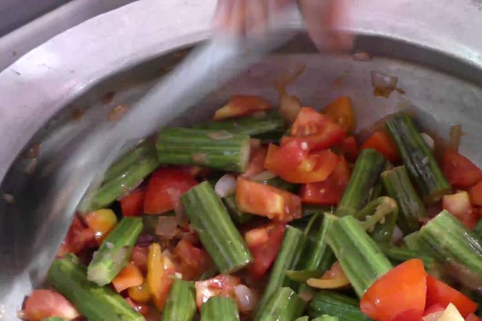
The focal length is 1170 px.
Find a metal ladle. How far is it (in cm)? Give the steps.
Location: (148, 122)
Edges: (27, 268), (293, 6)
Apparent span = √((293 - 27)² + (268 - 6)²) = 373 px
True span ≈ 19.6 cm
Distance = focal length × true span / apparent span = 1170 × 19.6 / 373 = 61.5 cm
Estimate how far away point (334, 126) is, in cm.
68.7
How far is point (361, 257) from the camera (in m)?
0.624
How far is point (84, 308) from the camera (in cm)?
63.1
